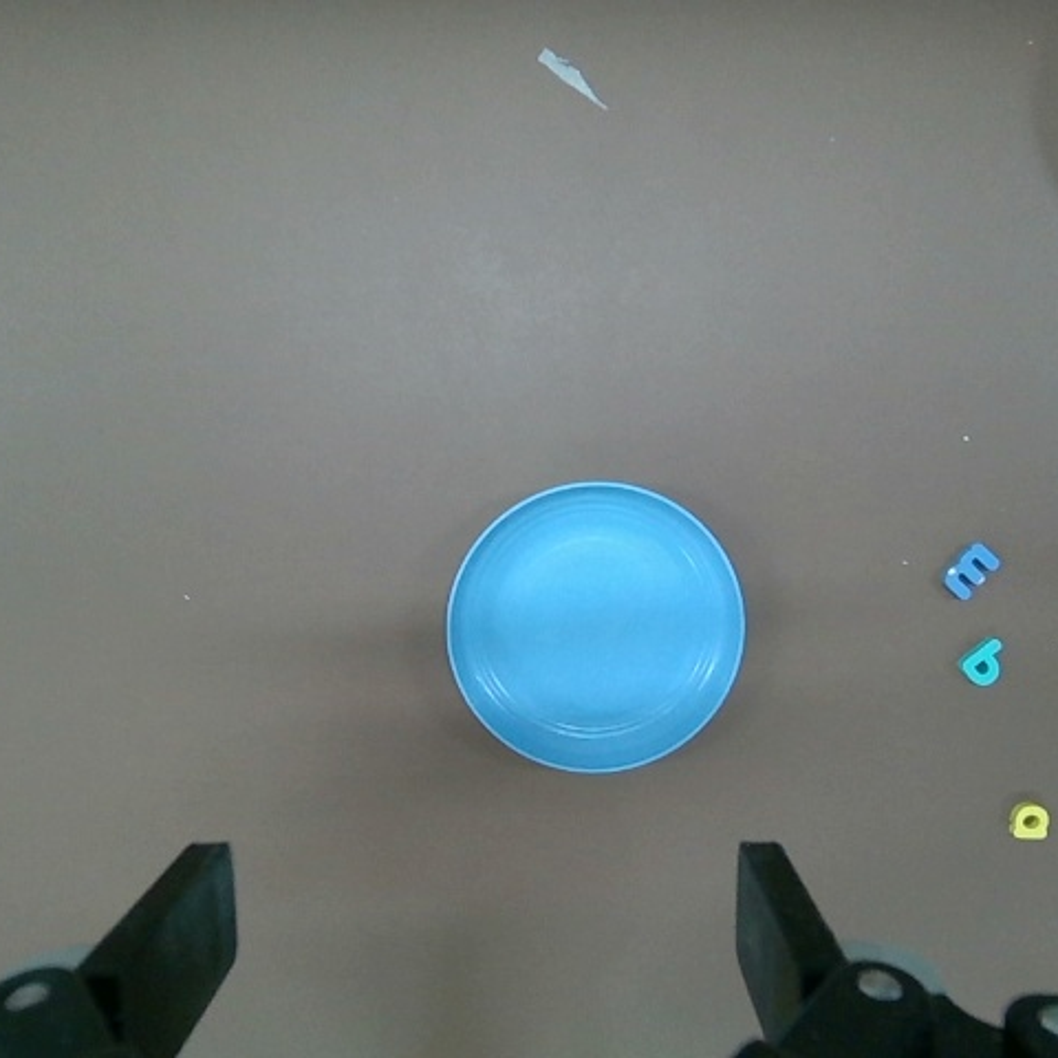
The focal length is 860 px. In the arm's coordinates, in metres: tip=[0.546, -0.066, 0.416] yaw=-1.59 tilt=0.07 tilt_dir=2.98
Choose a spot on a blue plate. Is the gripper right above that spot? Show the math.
Blue plate: at (596, 616)
Spot straight below the gripper: (533, 535)
Error right in the picture ≈ 0.042 m
Error up in the picture ≈ -0.057 m
Picture right, in the arm's axes = (cos(yaw), sin(yaw)) = (cos(-1.59), sin(-1.59)) = (-0.019, -1.000)
Picture up, in the arm's axes = (-sin(yaw), cos(yaw)) = (1.000, -0.019)
Move = error right × picture right + error up × picture up = 0.042 × (-0.019, -1.000) + (-0.057) × (1.000, -0.019) = (-0.058, -0.041) m
Goal = tip + move = (0.546, -0.066) + (-0.058, -0.041) = (0.488, -0.107) m
Distance to move = √((-0.058)² + (-0.041)²) = 0.071 m
Lined up (within 0.02 m)? 0.071 ≥ 0.02, so no
